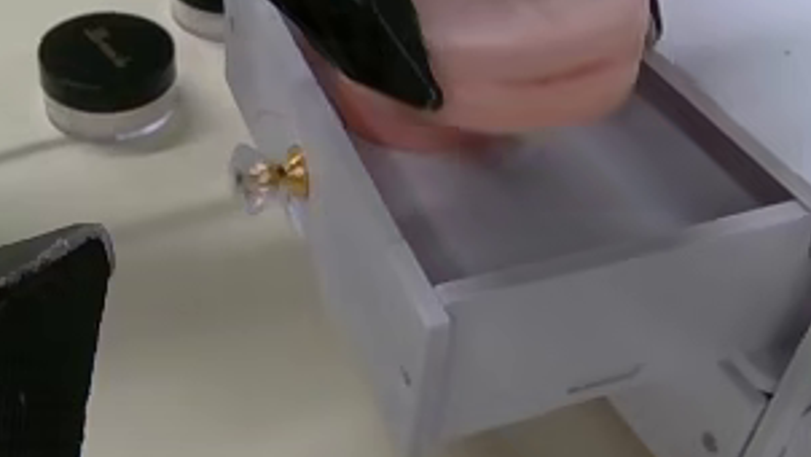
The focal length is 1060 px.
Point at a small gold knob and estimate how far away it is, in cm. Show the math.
Position in the image: (261, 181)
Edges: (234, 182), (307, 168)
Size in the image = √((307 − 234)² + (182 − 168)²) = 74 px
Actual size ≈ 1.8 cm
Distance = focal length × actual size ÷ size in the image = 1060 × 1.8 ÷ 74 = 25.8 cm
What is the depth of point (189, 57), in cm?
46.8
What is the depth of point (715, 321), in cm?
24.6
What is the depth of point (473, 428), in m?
0.231
